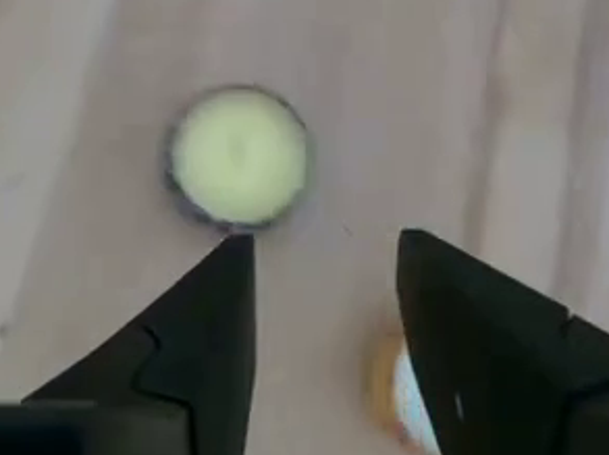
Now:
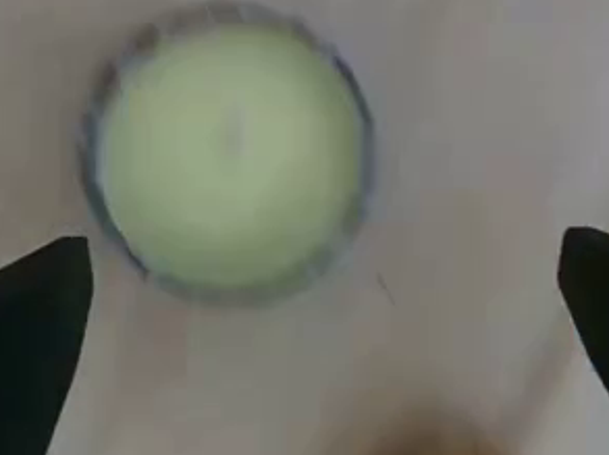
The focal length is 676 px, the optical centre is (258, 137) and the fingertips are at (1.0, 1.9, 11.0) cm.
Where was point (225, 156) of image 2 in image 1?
[239, 155]
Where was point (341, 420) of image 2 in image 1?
[340, 305]
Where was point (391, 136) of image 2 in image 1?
[323, 135]
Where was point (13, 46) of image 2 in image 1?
[118, 131]
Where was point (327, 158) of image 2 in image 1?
[286, 146]
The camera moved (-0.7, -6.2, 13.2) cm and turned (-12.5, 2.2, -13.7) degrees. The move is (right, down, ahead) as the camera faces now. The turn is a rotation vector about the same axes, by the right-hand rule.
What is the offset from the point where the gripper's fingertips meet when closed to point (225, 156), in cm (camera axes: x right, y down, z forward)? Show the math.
In image 1: (239, 155)
Lens distortion: small
Corrected for the turn = (239, 155) rotated by (12.5, -2.2, 13.7) degrees = (227, -1)
Shift in y = -1 - 156 = -157 px
Pixels from centre = -1 - 137 = -138 px
Depth = (focal length * move down - pixels from centre * move ahead) / shift = (676 * (-6.2) - (-138) * 13.2) / (-157) = (-4191.2 - (-1821.6)) / (-157) = -2369.6 / (-157) = 15.1 cm
Right of the camera = (x - centre x) * depth / focal length = (225 - 258) * 15.1 / 676 = -0.7 cm
Down from the camera = (y - centre y) * depth / focal length = (156 - 137) * 15.1 / 676 = 0.4 cm
From the fingertips = (right, down, depth) - fingertips = (-0.7, 0.4, 15.1) - (1.0, 1.9, 11.0) = (-1.7, -1.5, 4.1) cm
Would closing now pinch that exact spot? no
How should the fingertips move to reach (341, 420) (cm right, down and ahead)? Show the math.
In image 1: (340, 305)
Lens distortion: small
Corrected for the turn = (340, 305) rotated by (12.5, -2.2, 13.7) degrees = (288, 166)
Shift in y = 166 - 420 = -254 px
Pixels from centre = 166 - 137 = 29 px
Depth = (focal length * move down - pixels from centre * move ahead) / shift = (676 * (-6.2) - 29 * 13.2) / (-254) = (-4191.2 - 382.8) / (-254) = -4574 / (-254) = 18.0 cm
Right of the camera = (x - centre x) * depth / focal length = (341 - 258) * 18.0 / 676 = 2.2 cm
Down from the camera = (y - centre y) * depth / focal length = (420 - 137) * 18.0 / 676 = 7.5 cm
From the fingertips = (right, down, depth) - fingertips = (2.2, 7.5, 18.0) - (1.0, 1.9, 11.0) = (1.2, 5.6, 7.0) cm
Would closing now pinch that exact spot? no
